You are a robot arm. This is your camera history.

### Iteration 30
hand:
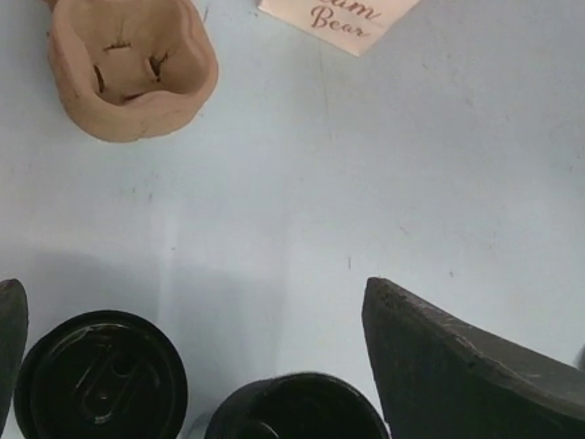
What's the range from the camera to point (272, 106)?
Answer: 20.0 inches
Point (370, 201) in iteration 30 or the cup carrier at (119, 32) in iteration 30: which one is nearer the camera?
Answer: The cup carrier at (119, 32) in iteration 30
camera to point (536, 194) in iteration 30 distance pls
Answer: 24.5 inches

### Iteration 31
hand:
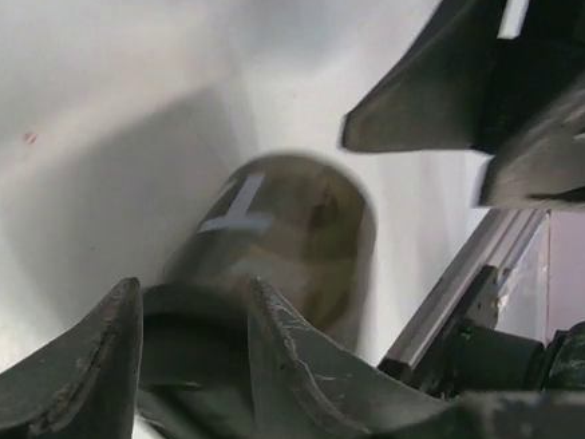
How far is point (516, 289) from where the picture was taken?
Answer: 26.0 inches
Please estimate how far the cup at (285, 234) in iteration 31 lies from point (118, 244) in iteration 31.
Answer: 2.5 inches
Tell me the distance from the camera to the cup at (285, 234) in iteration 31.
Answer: 7.9 inches

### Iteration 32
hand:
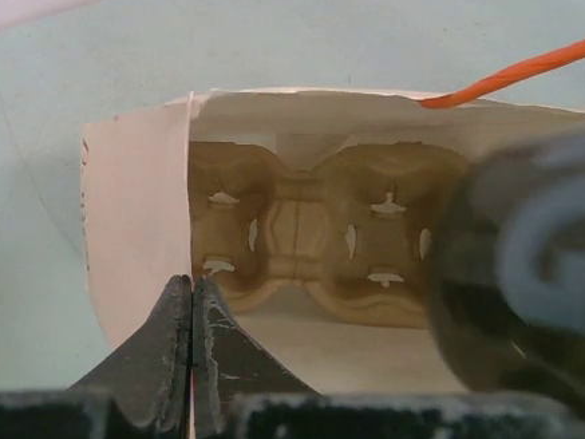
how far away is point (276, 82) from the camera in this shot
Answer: 23.0 inches
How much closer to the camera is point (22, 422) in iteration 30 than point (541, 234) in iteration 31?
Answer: 17.4 inches
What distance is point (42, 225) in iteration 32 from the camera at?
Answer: 18.1 inches
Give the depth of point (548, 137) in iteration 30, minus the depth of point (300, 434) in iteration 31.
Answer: 23.1 inches
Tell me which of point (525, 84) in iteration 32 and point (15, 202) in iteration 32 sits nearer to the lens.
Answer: Point (15, 202) in iteration 32
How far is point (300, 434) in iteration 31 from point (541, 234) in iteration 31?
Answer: 27.9 inches
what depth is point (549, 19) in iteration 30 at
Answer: 28.4 inches
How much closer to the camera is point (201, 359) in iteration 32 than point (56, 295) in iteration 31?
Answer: 3.8 inches
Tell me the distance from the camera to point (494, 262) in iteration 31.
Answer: 23.4 inches
